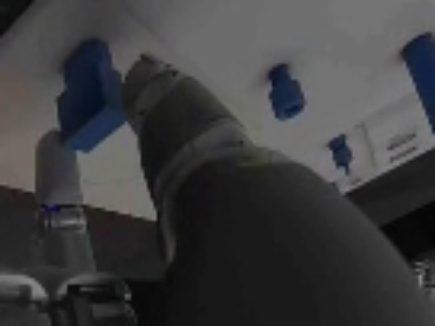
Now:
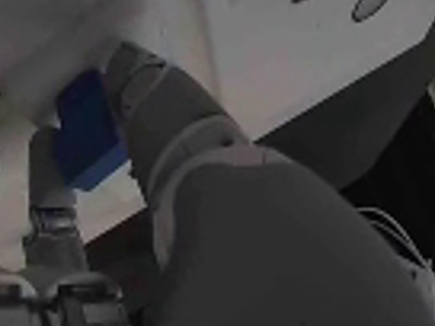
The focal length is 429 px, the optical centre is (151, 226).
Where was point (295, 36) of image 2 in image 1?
out of view
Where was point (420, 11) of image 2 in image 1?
out of view
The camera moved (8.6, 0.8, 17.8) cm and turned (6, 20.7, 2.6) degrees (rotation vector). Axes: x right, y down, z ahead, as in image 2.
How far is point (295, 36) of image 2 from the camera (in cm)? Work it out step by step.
Match in image 1: out of view, so can't triangulate
Depth by eye ≈ 17.5 cm
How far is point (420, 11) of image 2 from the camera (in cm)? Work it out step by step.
Match in image 1: out of view, so can't triangulate
Depth by eye ≈ 21.5 cm
